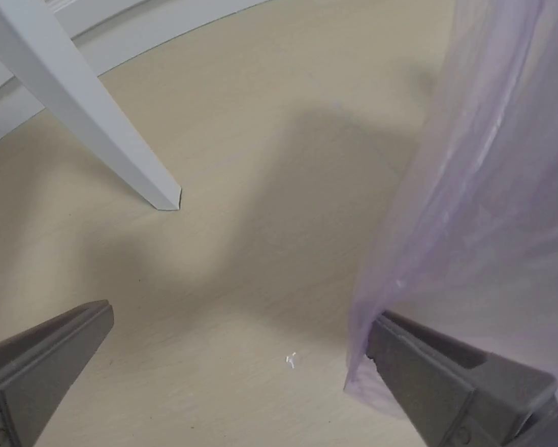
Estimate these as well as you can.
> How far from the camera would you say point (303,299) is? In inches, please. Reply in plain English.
Looks like 9.3 inches.
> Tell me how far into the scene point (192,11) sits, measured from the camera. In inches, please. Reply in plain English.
The depth is 12.2 inches.
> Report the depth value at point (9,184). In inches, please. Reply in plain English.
Its depth is about 10.3 inches.
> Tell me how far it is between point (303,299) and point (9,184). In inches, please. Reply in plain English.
It's about 17.0 inches.
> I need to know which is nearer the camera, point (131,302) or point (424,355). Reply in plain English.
That's point (424,355).
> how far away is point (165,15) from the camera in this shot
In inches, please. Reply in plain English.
Its depth is about 11.5 inches.
